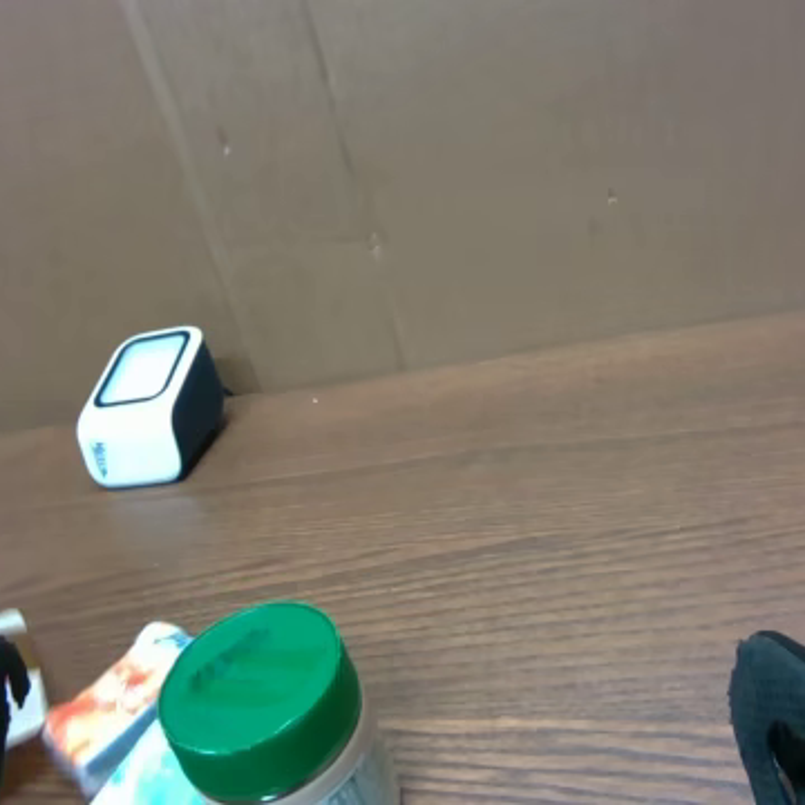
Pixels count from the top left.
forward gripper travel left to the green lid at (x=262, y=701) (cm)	10.1
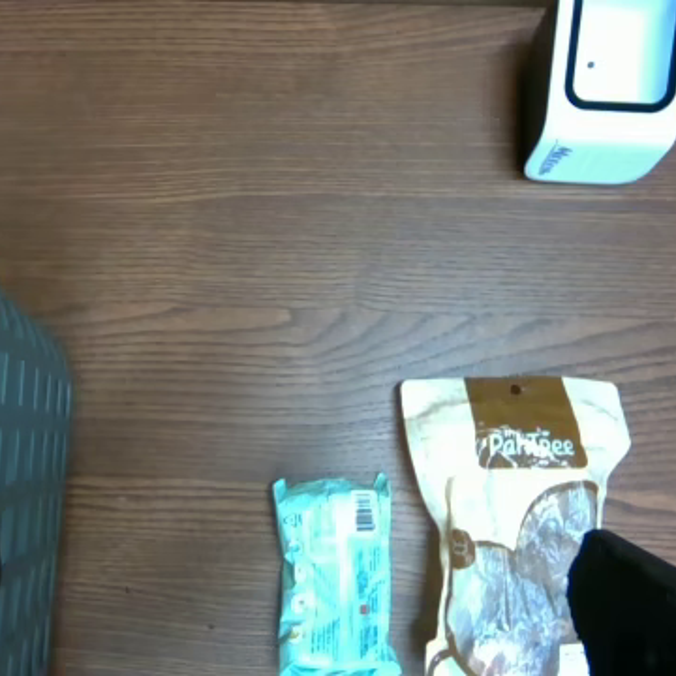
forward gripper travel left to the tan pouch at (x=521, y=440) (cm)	25.2
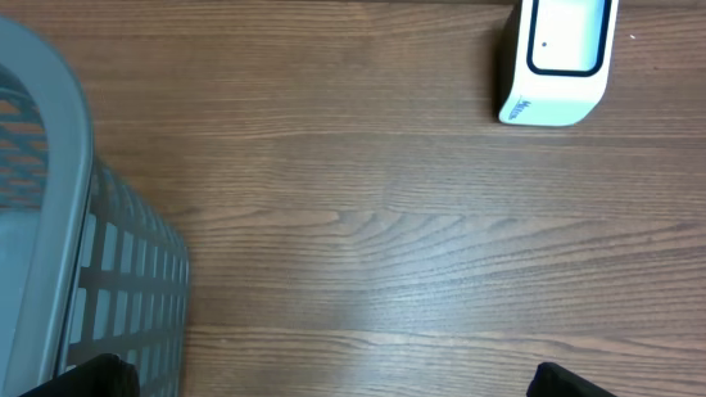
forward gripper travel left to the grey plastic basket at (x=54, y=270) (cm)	6.0
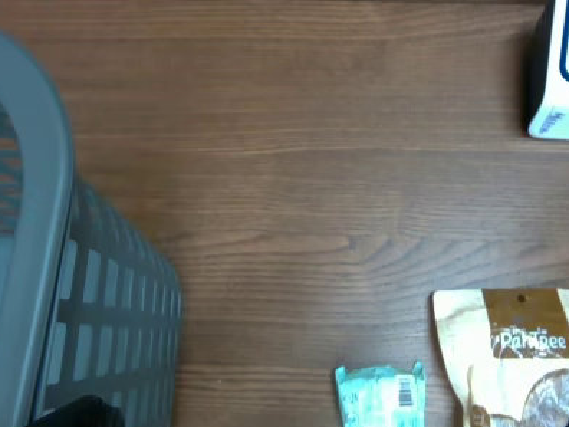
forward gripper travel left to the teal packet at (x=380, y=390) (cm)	23.5
